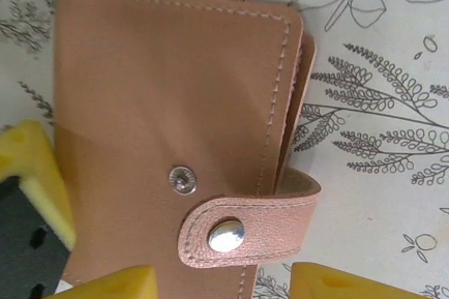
<question>gripper pushed 2.2 cm where it points... still short of the card holder at pixel (x=170, y=120)? True or false?</question>
<answer>True.</answer>
<question>How big is the gap between the gripper tips and the small stud at pixel (x=183, y=180), in centimeters?</question>
<answer>The distance from the fingertips to the small stud at pixel (x=183, y=180) is 3.8 cm.</answer>
<question>Is the card holder at pixel (x=170, y=120) sitting left or right of the fingertips?</question>
<answer>To grasp the card holder at pixel (x=170, y=120), the jaws have to slide left.</answer>
